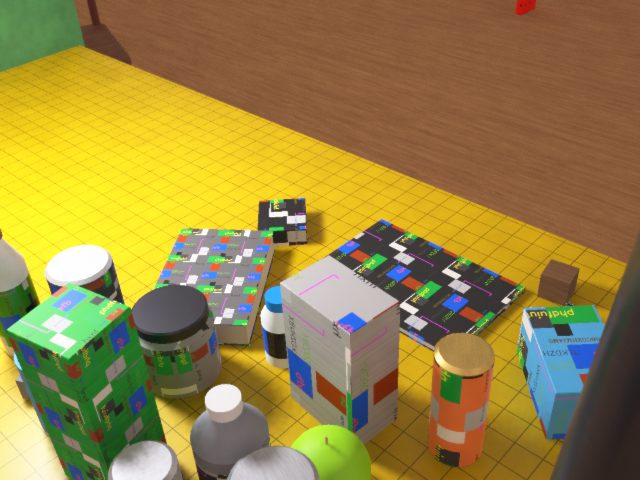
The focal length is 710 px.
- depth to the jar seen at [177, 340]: 28.4 inches
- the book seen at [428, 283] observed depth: 35.2 inches
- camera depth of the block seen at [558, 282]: 33.5 inches
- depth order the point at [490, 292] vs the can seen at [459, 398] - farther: the point at [490, 292]
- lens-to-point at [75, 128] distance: 51.9 inches
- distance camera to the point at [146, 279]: 37.1 inches
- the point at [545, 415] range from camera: 27.6 inches
